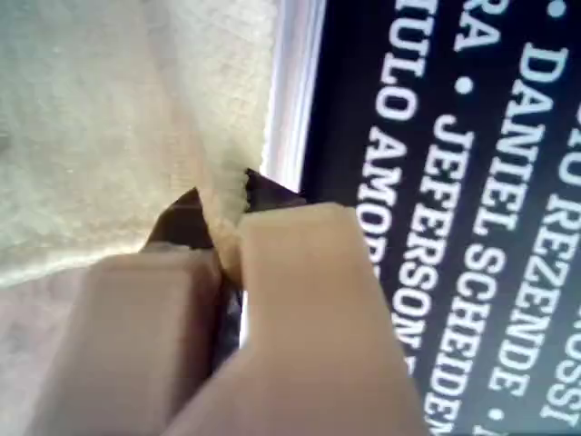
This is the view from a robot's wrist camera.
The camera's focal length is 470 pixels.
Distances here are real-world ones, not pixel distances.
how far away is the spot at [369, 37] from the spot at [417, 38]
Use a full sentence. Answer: A string stretched from the spot at [417, 38] to the spot at [369, 37] would measure 3.4 centimetres.
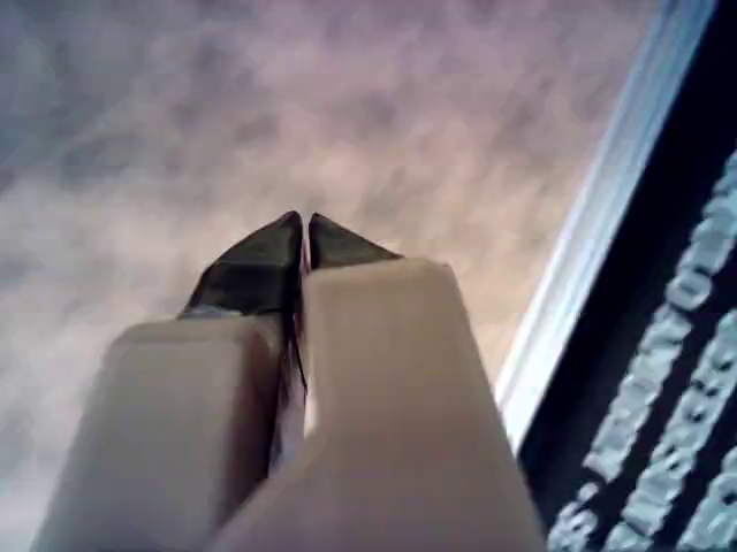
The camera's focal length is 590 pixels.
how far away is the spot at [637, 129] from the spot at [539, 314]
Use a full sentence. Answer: A string stretched from the spot at [539, 314] to the spot at [637, 129] would measure 15.3 centimetres.
